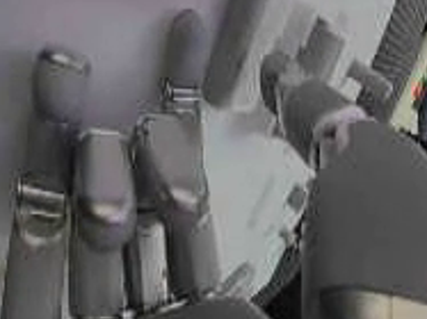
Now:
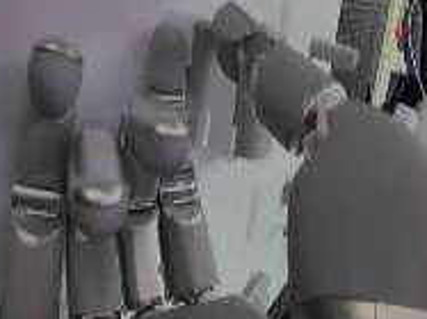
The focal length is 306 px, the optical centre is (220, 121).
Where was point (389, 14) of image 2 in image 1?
[413, 71]
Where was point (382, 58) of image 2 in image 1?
[396, 111]
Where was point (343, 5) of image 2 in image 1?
[383, 40]
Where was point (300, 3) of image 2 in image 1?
[351, 21]
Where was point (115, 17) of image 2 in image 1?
out of view
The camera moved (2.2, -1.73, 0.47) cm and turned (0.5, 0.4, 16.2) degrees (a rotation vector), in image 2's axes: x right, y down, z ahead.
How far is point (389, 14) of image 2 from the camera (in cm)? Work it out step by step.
In image 1: (413, 71)
Lens distortion: too large to triangulate
Estimated depth ≈ 109.6 cm
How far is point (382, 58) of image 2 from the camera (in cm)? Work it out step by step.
In image 1: (396, 111)
Lens distortion: too large to triangulate
Estimated depth ≈ 114.1 cm
